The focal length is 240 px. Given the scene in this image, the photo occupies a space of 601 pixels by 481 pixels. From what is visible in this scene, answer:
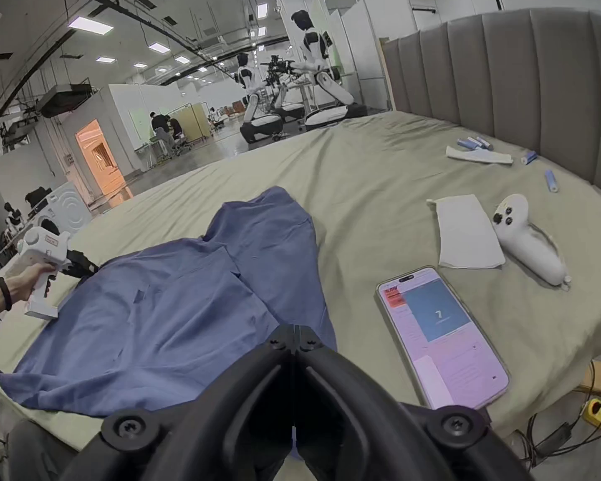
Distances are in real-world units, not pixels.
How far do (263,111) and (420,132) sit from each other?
4.362 m

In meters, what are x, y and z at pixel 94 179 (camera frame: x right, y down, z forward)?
(-6.674, -1.909, 5.623)

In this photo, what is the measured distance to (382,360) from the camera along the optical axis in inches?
7.13

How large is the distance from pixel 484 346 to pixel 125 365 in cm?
37.9

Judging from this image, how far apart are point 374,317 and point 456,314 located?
79 mm

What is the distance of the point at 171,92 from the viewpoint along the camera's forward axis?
6.300 metres

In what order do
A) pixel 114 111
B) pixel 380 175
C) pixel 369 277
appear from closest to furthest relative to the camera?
pixel 369 277, pixel 380 175, pixel 114 111

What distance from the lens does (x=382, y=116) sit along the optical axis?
0.949 metres

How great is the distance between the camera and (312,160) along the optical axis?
2.112ft

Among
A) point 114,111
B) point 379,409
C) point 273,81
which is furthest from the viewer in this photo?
point 114,111

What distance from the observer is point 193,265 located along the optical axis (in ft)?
1.189

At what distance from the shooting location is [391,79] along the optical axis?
0.899 m

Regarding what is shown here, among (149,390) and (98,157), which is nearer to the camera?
(149,390)

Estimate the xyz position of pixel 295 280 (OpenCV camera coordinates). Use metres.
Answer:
(-0.006, 0.045, 0.262)

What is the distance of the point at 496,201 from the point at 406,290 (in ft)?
0.781

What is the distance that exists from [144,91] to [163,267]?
902.4cm

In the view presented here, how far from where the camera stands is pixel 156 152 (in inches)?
253.70

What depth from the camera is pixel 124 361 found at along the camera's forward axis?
22.1cm

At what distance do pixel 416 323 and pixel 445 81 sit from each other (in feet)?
2.598

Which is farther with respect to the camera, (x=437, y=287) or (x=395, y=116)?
(x=395, y=116)

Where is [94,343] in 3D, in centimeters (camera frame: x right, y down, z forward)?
(-31.8, 16.7, 25.6)

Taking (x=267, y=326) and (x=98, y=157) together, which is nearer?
(x=267, y=326)

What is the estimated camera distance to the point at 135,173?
609.9 centimetres
